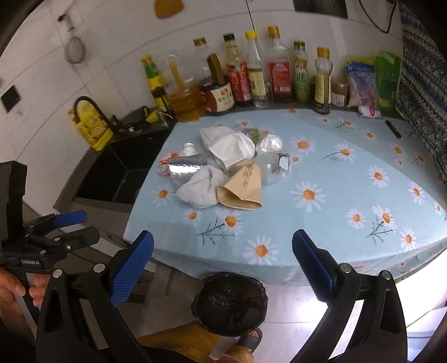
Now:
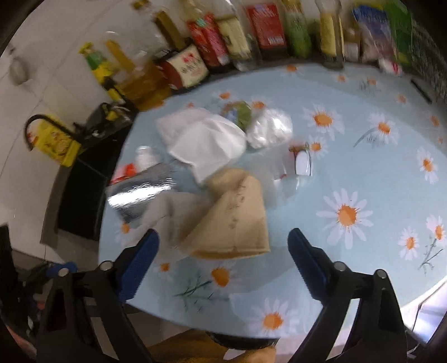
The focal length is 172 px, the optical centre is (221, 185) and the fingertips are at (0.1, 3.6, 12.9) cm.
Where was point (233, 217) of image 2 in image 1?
[245, 180]
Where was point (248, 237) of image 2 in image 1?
[251, 194]
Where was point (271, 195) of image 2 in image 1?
[264, 178]
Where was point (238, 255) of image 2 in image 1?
[245, 203]
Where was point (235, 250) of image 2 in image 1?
[244, 199]
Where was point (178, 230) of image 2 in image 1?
[213, 185]
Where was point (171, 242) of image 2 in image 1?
[209, 191]
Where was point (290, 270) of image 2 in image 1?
[273, 219]
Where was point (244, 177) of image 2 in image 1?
[252, 163]
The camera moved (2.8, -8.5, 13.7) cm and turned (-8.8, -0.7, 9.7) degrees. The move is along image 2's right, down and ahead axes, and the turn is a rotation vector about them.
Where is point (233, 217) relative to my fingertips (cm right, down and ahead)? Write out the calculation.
Same point in image 1: (245, 180)
Lens distortion: small
With the camera's turn undone = (245, 180) rotated by (8.8, 0.7, -9.7) degrees = (244, 149)
Parallax in y = 149 - 217 = -68 px
Pixels from centre = 149 - 185 = -36 px
Depth = (focal length · move down - pixels from centre · move ahead) / parallax = (172 · (-8.5) - (-36) · 13.7) / (-68) = (-1462 - (-493.2)) / (-68) = -968.8 / (-68) = 14.2 cm
Right of the camera = (x - centre x) · depth / focal length = (233 - 221) · 14.2 / 172 = 1.0 cm
Down from the camera = (y - centre y) · depth / focal length = (217 - 185) · 14.2 / 172 = 2.6 cm
Offset = (right, down, depth) - fingertips = (1.0, 2.6, 14.2) - (0.1, 3.6, 12.9) = (0.9, -1.0, 1.3) cm
Would the fingertips close on that exact spot? maybe
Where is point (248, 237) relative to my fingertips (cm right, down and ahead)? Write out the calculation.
Same point in image 1: (251, 194)
Lens distortion: small
With the camera's turn undone = (251, 194) rotated by (8.8, 0.7, -9.7) degrees = (252, 162)
Parallax in y = 162 - 237 = -75 px
Pixels from centre = 162 - 185 = -23 px
Depth = (focal length · move down - pixels from centre · move ahead) / parallax = (172 · (-8.5) - (-23) · 13.7) / (-75) = (-1462 - (-315.1)) / (-75) = -1146.9 / (-75) = 15.3 cm
Right of the camera ≈ 2.5 cm
Down from the camera ≈ 4.8 cm
Offset = (right, down, depth) - fingertips = (2.5, 4.8, 15.3) - (0.1, 3.6, 12.9) = (2.4, 1.2, 2.4) cm
Would the fingertips close on that exact spot? no
